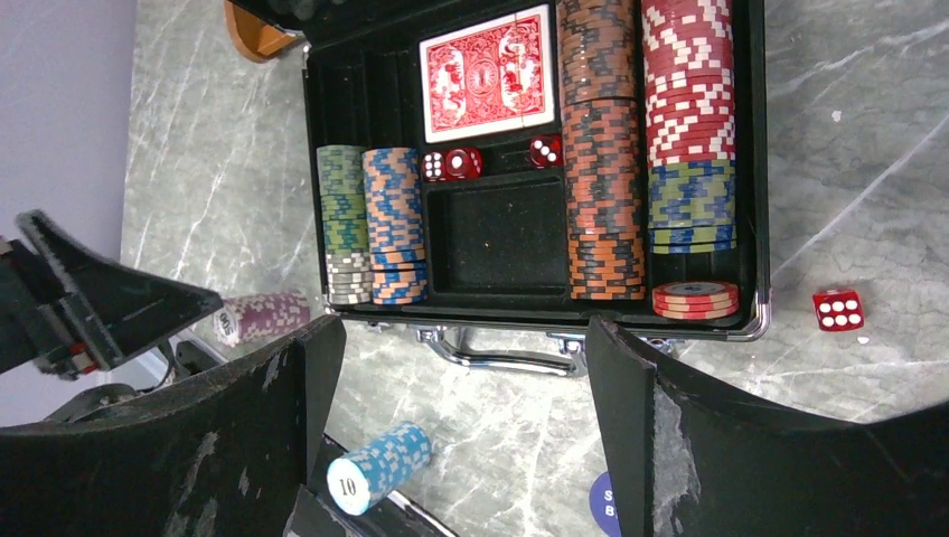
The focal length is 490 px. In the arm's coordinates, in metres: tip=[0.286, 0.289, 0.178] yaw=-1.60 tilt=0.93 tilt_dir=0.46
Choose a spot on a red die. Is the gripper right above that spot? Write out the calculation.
Red die: at (838, 308)
Spot straight below the gripper: (597, 286)
Gap right in the image ~ 0.103 m
Gap up in the image ~ -0.007 m
Image right, in the arm's axes = (cos(yaw), sin(yaw)) = (cos(-1.60), sin(-1.60)) = (-0.029, -1.000)
Image up, in the arm's axes = (-sin(yaw), cos(yaw)) = (1.000, -0.029)
Move = gap right * image right + gap up * image up = 0.103 * (-0.029, -1.000) + (-0.007) * (1.000, -0.029) = (-0.010, -0.103) m
Target = tip + move = (0.286, 0.289) + (-0.010, -0.103) = (0.276, 0.186) m
Length of the move = sqrt((-0.010)**2 + (-0.103)**2) = 0.103 m
Lined up (within 0.02 m)? 0.103 >= 0.02, so no
